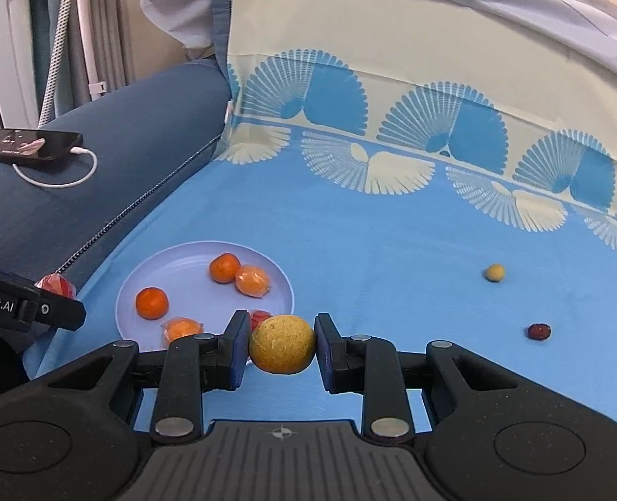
How much depth separates the yellow round fruit at (x=282, y=343) from the small yellow fruit at (x=493, y=271) (millimetres)?
Around 334 millimetres
How much depth separates the dark red date at (x=537, y=330) from the spot at pixel (x=398, y=204) (millimetres)?
Around 219 millimetres
How much depth separates the spot at pixel (x=114, y=214) from the spot at pixel (x=380, y=95) (millimetres)?
Around 219 millimetres
How much depth separates the spot at pixel (x=32, y=342) from the spot at pixel (x=418, y=130) (millimetres)?
Around 374 millimetres
How much depth separates the plate at (x=183, y=262) from the spot at pixel (x=382, y=62) (millimetres)?
Around 190 millimetres
depth from camera for the spot at pixel (x=165, y=133)
(in millimetres)
Around 536 millimetres
